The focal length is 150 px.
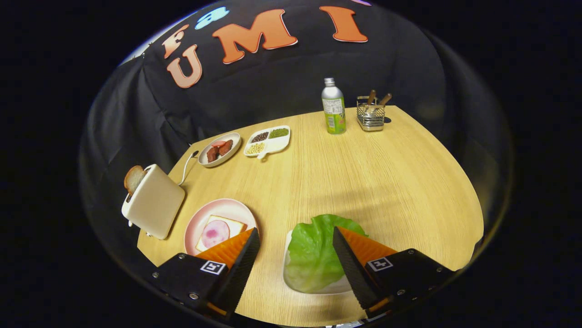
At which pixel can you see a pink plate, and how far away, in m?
(222,209), 0.311 m

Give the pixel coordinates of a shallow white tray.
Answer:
[337,287]

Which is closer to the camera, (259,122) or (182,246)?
(182,246)

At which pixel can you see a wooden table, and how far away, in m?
(363, 181), 0.290 m

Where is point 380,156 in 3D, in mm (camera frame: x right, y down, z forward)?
(208, -37, 324)

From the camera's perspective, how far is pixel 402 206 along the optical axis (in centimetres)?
22.6

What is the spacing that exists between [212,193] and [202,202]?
47 millimetres

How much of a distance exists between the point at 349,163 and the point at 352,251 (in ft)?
0.902

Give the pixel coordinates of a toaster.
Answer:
(152, 200)

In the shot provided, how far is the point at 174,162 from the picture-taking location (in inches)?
34.02

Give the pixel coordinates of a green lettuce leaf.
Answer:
(313, 250)

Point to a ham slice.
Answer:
(215,233)

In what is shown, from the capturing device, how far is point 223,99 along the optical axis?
2.186ft

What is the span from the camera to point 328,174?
330mm

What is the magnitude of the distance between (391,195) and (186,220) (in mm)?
529

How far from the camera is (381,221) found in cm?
22.2

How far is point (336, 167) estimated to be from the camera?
1.111 feet

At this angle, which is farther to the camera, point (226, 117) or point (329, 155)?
point (226, 117)

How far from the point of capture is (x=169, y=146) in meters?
0.811

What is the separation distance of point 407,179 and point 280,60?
26.60 inches

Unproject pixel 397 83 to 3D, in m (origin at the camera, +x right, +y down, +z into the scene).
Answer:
(0.485, -0.473, 0.460)

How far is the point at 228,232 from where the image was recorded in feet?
0.791

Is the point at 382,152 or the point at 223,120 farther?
the point at 223,120
